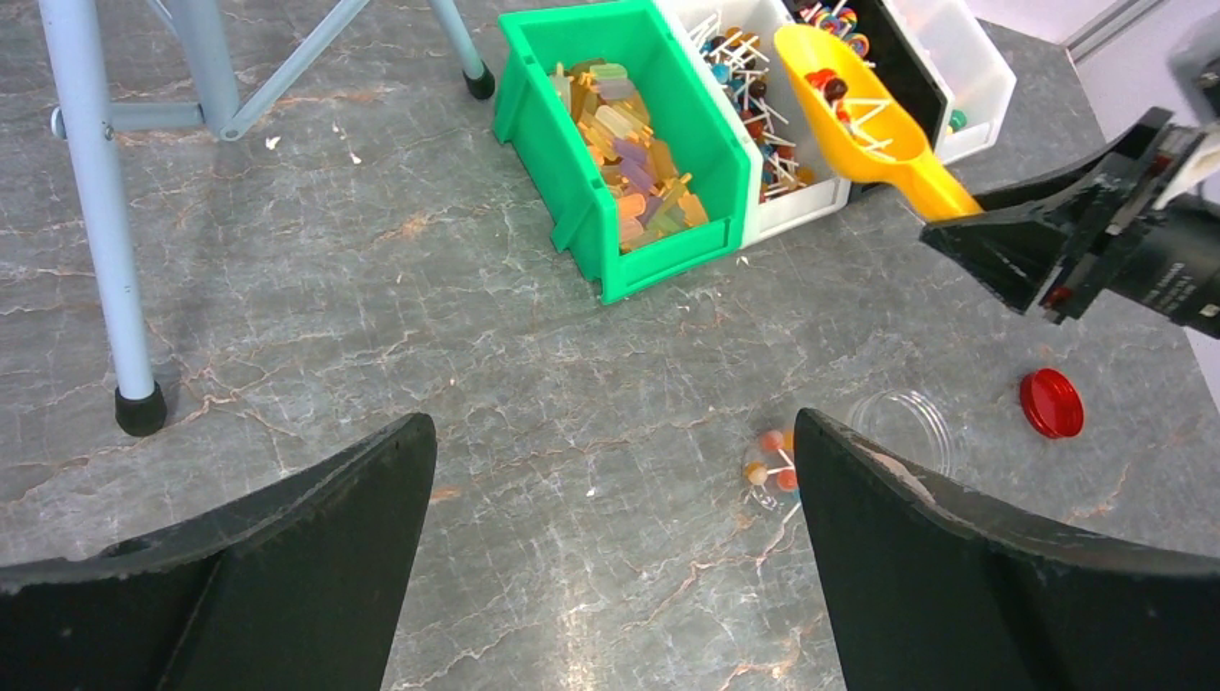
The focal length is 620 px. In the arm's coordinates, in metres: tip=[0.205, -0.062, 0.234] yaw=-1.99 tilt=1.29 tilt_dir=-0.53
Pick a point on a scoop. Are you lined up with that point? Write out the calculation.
Scoop: at (810, 49)
Spot straight below the gripper: (471, 524)
Offset right in the image ~ 0.171 m
Offset up in the image ~ 0.285 m
Image right, in the arm's axes = (cos(yaw), sin(yaw)) = (cos(-1.99), sin(-1.99)) = (-0.407, -0.913)
Image up, in the arm's axes = (-sin(yaw), cos(yaw)) = (0.913, -0.407)
Move = offset right * image right + offset up * image up = 0.171 * (-0.407, -0.913) + 0.285 * (0.913, -0.407) = (0.191, -0.272) m
Goal = tip + move = (0.205, -0.062) + (0.191, -0.272) = (0.396, -0.334) m
Length of the move = sqrt(0.191**2 + (-0.272)**2) = 0.332 m
Lined up (within 0.02 m)? 0.332 >= 0.02, so no
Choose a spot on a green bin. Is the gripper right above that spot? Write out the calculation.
Green bin: at (616, 32)
Spot straight below the gripper: (471, 524)
Offset right in the image ~ 0.061 m
Offset up in the image ~ 0.323 m
Image right, in the arm's axes = (cos(yaw), sin(yaw)) = (cos(-1.99), sin(-1.99)) = (-0.407, -0.913)
Image up, in the arm's axes = (-sin(yaw), cos(yaw)) = (0.913, -0.407)
Move = offset right * image right + offset up * image up = 0.061 * (-0.407, -0.913) + 0.323 * (0.913, -0.407) = (0.270, -0.187) m
Goal = tip + move = (0.205, -0.062) + (0.270, -0.187) = (0.475, -0.249) m
Length of the move = sqrt(0.270**2 + (-0.187)**2) = 0.328 m
Lined up (within 0.02 m)? 0.328 >= 0.02, so no
